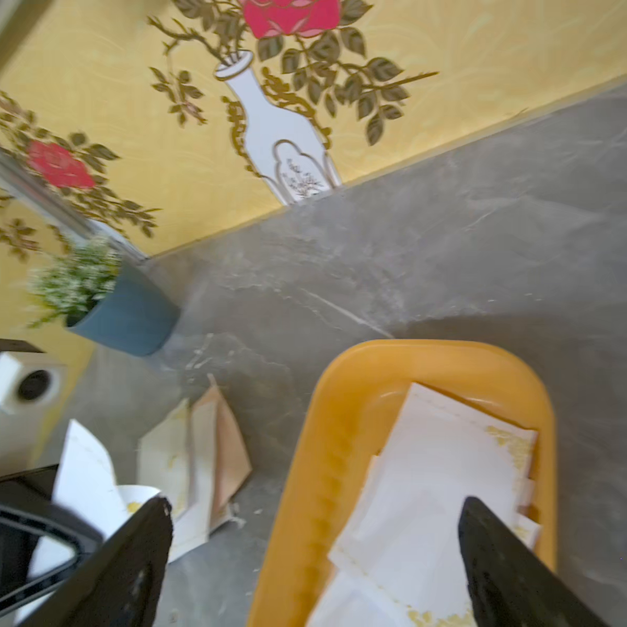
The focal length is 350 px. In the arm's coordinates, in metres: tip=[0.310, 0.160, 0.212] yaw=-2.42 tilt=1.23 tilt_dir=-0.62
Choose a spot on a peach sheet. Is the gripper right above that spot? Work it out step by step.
Peach sheet: pixel (230, 450)
Where the gripper would land: (477, 587)
Gap right in the picture ≈ -0.217 m
Gap up in the picture ≈ 0.120 m
Picture right, in the arm's axes = (cos(yaw), sin(yaw)) = (cos(-2.42), sin(-2.42)) = (-0.751, -0.661)
Picture up, in the arm's axes = (-sin(yaw), cos(yaw)) = (0.661, -0.751)
Move = gap right × picture right + gap up × picture up = -0.217 × (-0.751, -0.661) + 0.120 × (0.661, -0.751) = (0.242, 0.053) m
Target = tip + move = (0.310, 0.160) + (0.242, 0.053) = (0.552, 0.213) m
Length of the move = √(0.242² + 0.053²) = 0.248 m
Lined up (within 0.02 m)? 0.248 ≥ 0.02, so no
